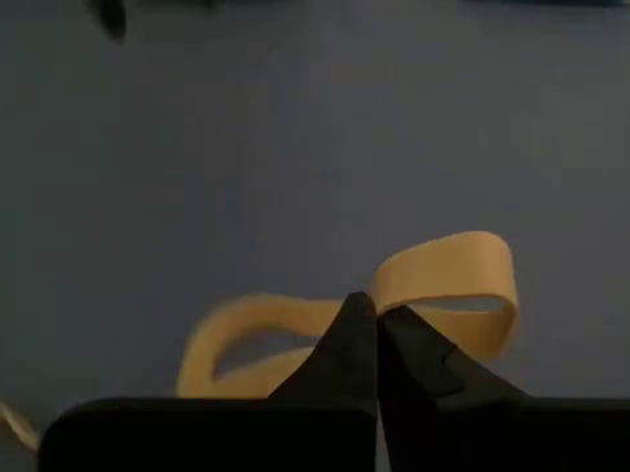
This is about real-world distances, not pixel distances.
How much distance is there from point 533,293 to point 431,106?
0.156 metres

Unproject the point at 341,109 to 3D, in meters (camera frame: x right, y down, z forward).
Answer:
(0.019, -0.088, 0.297)

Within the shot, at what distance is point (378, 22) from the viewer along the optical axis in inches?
14.67

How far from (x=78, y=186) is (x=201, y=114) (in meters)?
0.088

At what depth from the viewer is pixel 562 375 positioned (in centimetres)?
18.8

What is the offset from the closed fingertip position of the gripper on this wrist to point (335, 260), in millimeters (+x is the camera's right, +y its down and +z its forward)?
(-5, -7, 111)

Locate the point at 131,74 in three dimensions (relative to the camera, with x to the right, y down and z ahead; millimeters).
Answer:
(-127, -113, 303)

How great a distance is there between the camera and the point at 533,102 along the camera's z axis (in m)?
0.319

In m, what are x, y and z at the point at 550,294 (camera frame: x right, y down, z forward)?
(0.122, 0.030, 0.214)

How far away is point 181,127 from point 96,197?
7.0 cm

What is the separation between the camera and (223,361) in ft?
0.601

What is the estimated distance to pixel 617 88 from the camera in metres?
0.341

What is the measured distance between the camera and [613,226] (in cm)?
24.7

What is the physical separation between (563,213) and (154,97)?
27.2cm

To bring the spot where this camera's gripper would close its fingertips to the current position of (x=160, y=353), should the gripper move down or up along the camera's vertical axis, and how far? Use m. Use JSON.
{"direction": "down", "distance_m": 0.031}

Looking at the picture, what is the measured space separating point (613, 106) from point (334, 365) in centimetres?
36.7

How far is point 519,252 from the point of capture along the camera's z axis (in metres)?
0.230

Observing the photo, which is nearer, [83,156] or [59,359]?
[59,359]

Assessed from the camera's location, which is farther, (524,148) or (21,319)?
(524,148)

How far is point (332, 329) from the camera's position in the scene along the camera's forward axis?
0.270 feet

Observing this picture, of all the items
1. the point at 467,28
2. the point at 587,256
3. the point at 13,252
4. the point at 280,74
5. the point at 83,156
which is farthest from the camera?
the point at 467,28

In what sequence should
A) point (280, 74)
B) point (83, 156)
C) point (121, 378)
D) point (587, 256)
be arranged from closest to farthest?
point (121, 378)
point (587, 256)
point (83, 156)
point (280, 74)

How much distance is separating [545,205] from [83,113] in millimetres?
293

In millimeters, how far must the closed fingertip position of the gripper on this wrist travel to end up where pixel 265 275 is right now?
110

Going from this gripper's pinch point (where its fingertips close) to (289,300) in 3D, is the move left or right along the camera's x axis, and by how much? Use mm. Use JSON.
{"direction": "left", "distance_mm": 28}

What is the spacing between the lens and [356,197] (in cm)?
24.7
